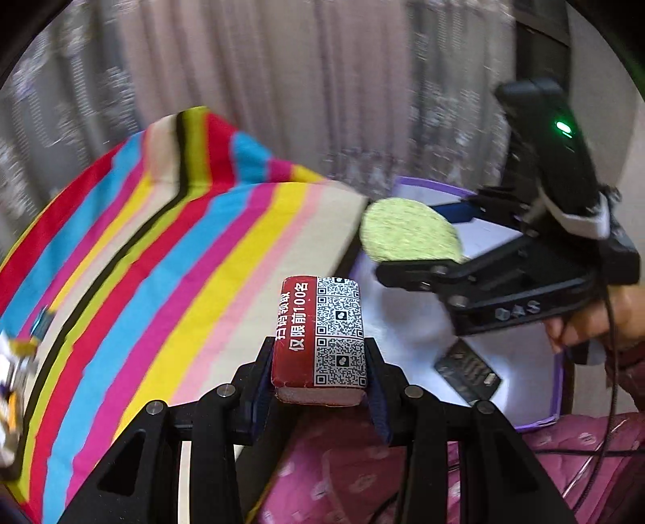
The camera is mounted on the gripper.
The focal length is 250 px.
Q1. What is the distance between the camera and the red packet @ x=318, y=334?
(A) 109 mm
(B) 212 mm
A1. A

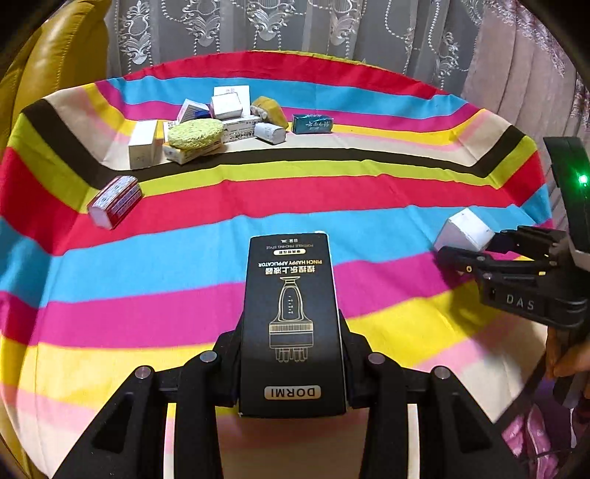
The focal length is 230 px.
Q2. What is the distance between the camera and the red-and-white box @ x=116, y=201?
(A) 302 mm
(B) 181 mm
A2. B

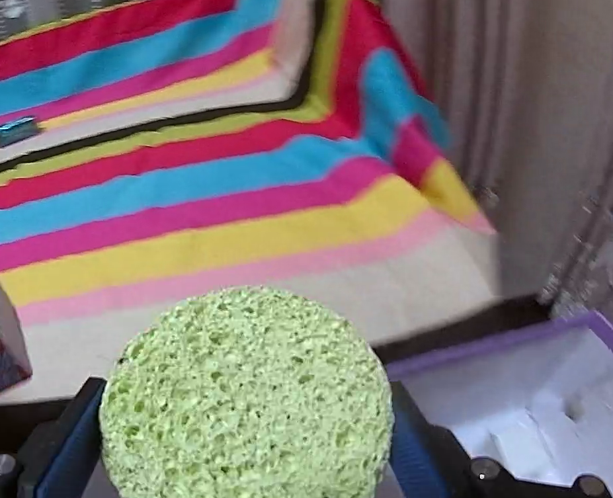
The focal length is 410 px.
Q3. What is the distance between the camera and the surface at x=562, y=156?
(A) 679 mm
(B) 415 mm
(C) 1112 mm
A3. A

